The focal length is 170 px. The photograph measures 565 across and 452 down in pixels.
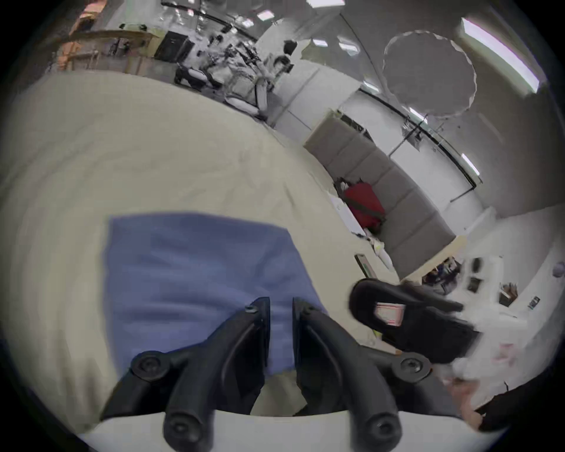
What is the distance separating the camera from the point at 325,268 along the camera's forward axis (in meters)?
0.323

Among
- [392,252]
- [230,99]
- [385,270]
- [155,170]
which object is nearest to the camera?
[155,170]

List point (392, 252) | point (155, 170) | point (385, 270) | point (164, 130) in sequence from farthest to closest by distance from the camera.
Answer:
1. point (392, 252)
2. point (385, 270)
3. point (164, 130)
4. point (155, 170)

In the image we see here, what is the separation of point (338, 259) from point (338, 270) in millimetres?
41

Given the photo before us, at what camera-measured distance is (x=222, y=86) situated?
123.19 inches

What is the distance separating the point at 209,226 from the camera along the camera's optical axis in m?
0.200

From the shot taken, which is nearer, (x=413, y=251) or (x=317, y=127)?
(x=413, y=251)

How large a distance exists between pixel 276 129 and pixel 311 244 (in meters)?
3.293

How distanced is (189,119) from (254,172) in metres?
0.258

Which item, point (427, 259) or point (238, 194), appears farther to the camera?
point (427, 259)

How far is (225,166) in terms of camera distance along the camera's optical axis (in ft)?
1.042

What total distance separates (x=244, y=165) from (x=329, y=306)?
351mm

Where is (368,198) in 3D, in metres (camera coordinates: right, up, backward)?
(0.413, 0.135, -0.736)

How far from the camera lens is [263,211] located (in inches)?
11.91

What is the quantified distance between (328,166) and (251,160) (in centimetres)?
73.6

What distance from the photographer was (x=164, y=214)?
163mm

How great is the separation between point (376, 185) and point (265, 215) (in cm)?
76.5

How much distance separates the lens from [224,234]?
0.210 meters

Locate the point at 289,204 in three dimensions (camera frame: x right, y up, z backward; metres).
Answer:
(0.016, 0.053, -0.391)

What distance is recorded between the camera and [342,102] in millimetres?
2085

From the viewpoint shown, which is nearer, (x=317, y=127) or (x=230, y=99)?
(x=317, y=127)

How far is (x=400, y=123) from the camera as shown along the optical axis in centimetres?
450.3

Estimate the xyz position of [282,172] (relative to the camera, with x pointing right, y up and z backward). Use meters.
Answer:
(0.001, 0.169, -0.506)
